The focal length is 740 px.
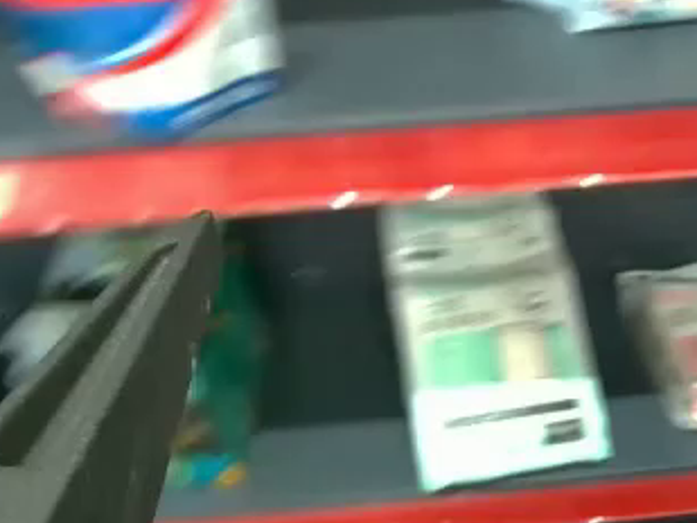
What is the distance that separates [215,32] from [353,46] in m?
0.119

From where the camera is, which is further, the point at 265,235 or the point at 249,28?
the point at 265,235

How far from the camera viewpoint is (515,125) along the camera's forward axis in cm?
41.3

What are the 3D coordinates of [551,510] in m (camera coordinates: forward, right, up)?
(0.699, 0.196, -0.243)

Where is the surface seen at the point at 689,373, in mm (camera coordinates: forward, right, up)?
(720, 346, -115)

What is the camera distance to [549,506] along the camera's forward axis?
2.295 ft

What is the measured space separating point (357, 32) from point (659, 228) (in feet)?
1.777

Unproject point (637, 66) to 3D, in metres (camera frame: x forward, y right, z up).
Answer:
(0.433, 0.173, 0.118)

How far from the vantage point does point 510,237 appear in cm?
79.2

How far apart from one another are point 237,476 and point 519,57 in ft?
1.674

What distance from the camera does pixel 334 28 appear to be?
1.755 feet

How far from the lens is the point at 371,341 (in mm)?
863

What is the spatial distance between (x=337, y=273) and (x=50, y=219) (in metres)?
0.482

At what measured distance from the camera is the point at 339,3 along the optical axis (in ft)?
1.872

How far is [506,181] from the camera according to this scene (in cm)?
42.5

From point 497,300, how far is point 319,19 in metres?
0.340

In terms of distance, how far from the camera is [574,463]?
27.36 inches

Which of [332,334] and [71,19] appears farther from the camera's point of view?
[332,334]

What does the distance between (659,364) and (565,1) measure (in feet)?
1.424

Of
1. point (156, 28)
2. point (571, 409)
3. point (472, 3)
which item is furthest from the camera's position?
point (571, 409)

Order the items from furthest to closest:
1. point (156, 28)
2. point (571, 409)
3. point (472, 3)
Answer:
point (571, 409) > point (472, 3) > point (156, 28)

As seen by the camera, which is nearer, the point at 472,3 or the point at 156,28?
the point at 156,28

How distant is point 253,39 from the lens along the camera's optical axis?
0.436 metres
